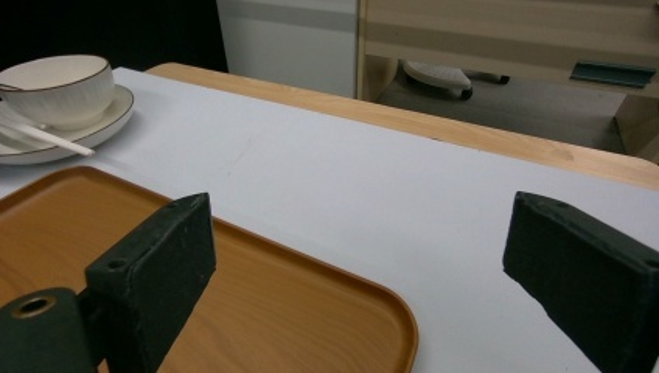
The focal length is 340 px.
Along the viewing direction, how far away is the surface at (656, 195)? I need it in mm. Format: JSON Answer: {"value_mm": 319}
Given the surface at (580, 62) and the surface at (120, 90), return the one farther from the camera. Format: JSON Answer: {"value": "surface at (580, 62)"}
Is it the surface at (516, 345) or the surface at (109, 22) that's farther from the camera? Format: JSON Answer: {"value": "surface at (109, 22)"}
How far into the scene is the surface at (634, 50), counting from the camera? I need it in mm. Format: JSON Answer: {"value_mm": 1015}
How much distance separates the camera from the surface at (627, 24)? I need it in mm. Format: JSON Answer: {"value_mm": 990}
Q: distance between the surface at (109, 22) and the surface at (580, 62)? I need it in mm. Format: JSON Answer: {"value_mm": 1588}
